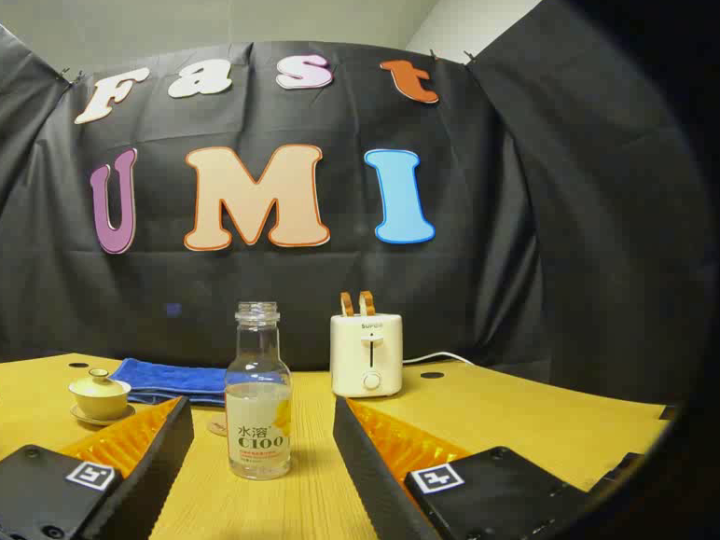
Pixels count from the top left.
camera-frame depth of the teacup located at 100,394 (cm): 23
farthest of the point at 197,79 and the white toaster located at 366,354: point at 197,79
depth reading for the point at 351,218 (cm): 75
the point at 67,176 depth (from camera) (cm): 58
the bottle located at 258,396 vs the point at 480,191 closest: bottle located at 258,396
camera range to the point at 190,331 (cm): 66
